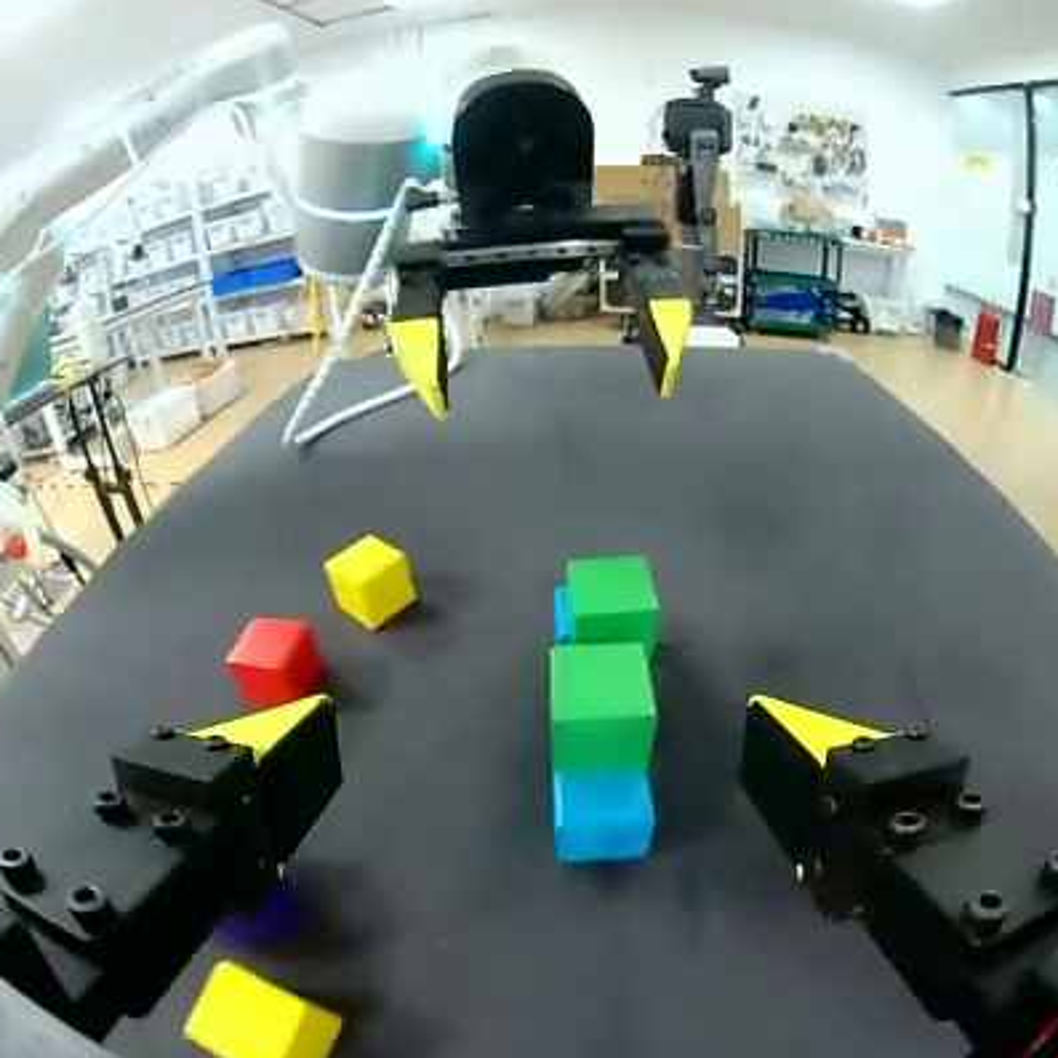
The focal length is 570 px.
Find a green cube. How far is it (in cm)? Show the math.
Pixel: (600, 680)
Edges: (550, 711), (654, 707)
Apparent size = sqrt((654 - 550)^2 + (711 - 707)^2) = 104 px
Real size ≈ 2.9 cm
Distance = focal length * real size / apparent size = 570 * 2.9 / 104 = 15.9 cm
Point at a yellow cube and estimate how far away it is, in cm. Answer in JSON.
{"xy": [369, 574], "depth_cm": 25.5}
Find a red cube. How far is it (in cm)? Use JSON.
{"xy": [273, 662], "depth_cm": 20.4}
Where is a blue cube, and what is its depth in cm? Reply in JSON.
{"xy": [606, 814], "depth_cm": 15.1}
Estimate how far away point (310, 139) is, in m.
0.307
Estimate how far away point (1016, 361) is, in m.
3.180
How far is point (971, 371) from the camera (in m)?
3.070
